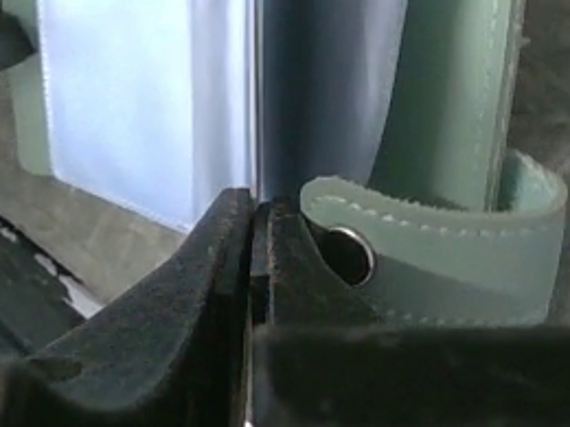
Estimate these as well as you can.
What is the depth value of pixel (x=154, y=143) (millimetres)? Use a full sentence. Pixel (x=154, y=143) lies at roughly 207mm from the camera.
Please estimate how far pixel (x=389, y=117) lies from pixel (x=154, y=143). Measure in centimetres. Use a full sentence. From pixel (x=389, y=117) to pixel (x=154, y=143) it is 7.0cm.
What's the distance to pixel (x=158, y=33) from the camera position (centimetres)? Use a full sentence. The distance from the camera to pixel (x=158, y=33) is 19.0cm.
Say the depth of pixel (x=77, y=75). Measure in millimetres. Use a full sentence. The depth of pixel (x=77, y=75) is 216mm.
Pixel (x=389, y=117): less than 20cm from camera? Yes.
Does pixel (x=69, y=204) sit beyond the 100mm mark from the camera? Yes.
